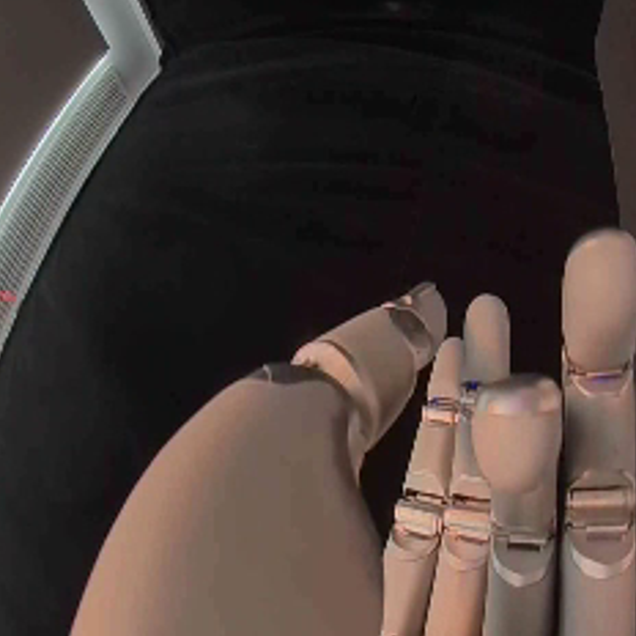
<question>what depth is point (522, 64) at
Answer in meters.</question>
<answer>about 0.825 meters</answer>
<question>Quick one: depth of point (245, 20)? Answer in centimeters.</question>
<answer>about 116.2 centimeters</answer>
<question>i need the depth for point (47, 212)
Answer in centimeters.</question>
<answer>about 116.6 centimeters</answer>
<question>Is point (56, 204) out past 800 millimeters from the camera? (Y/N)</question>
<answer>Y</answer>
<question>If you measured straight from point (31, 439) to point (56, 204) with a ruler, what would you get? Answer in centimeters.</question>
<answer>about 67.7 centimeters</answer>
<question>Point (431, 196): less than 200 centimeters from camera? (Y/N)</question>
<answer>Y</answer>
